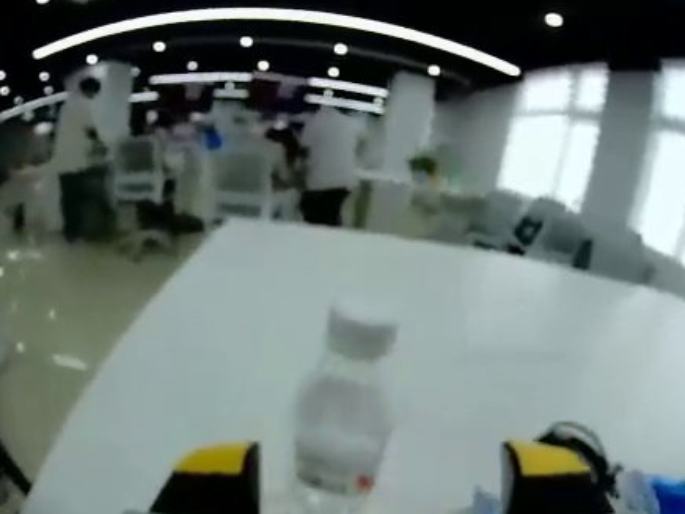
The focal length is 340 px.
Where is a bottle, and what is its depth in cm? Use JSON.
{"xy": [341, 411], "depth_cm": 15.1}
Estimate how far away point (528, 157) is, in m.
3.576
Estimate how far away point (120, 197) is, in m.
1.989
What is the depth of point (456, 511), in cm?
23.6
